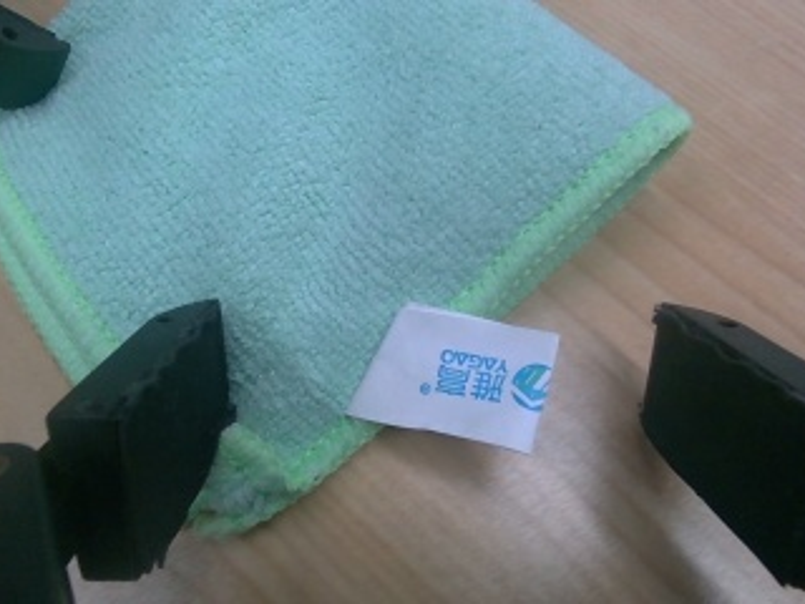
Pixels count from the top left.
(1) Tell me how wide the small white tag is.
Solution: 0.7 in
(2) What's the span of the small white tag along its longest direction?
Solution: 1.1 in
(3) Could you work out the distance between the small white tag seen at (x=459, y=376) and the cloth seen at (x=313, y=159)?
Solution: 1.9 in
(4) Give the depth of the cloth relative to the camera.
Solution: 4.0 in
